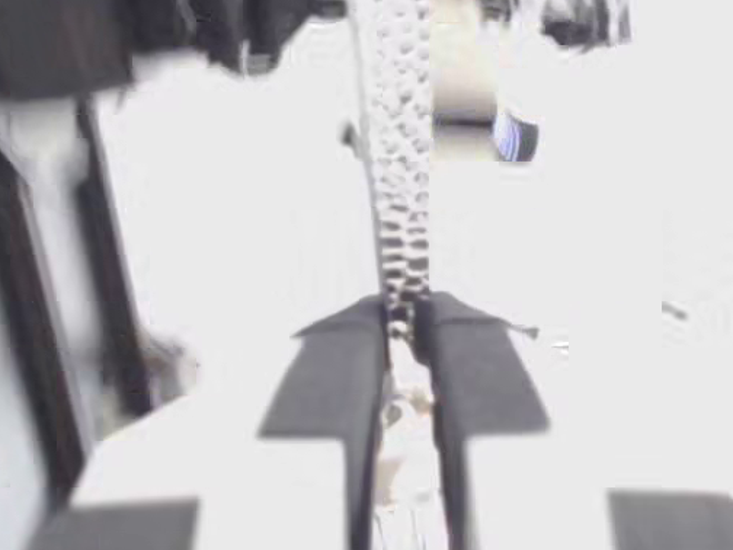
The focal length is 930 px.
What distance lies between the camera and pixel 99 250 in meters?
0.732

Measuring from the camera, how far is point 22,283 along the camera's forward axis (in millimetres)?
578

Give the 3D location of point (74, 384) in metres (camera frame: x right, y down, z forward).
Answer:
(-0.197, 0.075, 0.639)

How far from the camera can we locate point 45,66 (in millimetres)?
501

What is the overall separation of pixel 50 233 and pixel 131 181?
212mm

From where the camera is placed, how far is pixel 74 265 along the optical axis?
2.220ft

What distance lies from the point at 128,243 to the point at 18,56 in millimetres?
328

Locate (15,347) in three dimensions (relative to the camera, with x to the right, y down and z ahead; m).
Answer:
(-0.209, 0.043, 0.563)

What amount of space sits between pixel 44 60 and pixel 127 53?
4.4cm

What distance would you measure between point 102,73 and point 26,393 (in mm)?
202

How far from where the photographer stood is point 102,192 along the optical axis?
73.1 centimetres

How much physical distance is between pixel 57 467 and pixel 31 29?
0.917 ft

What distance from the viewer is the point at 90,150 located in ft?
2.393

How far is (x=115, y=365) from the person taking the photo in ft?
2.436

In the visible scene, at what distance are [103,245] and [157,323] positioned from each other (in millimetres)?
158

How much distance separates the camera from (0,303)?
55.0 centimetres

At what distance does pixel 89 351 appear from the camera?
68.6 cm

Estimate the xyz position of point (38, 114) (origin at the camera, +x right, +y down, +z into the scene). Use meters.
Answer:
(-0.184, -0.090, 0.529)
